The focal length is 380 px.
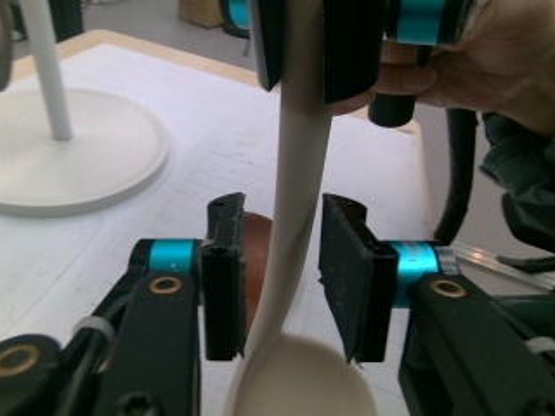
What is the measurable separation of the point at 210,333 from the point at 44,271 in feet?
0.768

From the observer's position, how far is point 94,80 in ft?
1.544

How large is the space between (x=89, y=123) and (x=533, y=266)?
1.539 m

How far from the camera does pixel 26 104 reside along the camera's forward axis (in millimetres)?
375

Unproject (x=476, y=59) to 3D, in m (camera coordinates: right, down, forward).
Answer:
(0.099, -0.074, 0.195)

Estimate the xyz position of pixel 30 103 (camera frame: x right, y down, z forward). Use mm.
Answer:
(-265, -113, 378)

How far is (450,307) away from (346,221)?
1.14 inches

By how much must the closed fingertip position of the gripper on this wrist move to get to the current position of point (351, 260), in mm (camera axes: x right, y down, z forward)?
(14, 5, -33)

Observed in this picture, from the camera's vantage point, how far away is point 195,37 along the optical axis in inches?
93.96

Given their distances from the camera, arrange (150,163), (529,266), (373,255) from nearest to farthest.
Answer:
(373,255)
(150,163)
(529,266)

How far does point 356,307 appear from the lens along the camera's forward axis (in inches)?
3.03

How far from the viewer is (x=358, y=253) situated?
0.077 meters

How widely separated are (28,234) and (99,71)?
307 millimetres

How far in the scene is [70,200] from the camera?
0.293 metres

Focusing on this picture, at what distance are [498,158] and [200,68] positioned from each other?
0.448 meters

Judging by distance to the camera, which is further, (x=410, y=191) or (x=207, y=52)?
(x=207, y=52)

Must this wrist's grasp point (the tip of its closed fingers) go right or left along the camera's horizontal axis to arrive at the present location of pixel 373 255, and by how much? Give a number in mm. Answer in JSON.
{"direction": "right", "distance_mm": 17}

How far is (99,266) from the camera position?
0.268 metres

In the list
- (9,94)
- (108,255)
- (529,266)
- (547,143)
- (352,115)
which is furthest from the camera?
(529,266)

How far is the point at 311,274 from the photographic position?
0.312 m

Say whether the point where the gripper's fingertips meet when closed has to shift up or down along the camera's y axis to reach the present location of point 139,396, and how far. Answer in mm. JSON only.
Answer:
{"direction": "down", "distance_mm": 17}

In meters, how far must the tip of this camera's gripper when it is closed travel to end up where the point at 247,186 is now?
0.270

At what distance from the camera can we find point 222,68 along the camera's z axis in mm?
593

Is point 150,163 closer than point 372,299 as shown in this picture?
No

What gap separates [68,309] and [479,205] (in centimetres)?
162.8

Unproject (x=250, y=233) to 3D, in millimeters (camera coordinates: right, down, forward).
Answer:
(-23, 21, 313)

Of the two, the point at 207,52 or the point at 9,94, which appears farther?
the point at 207,52
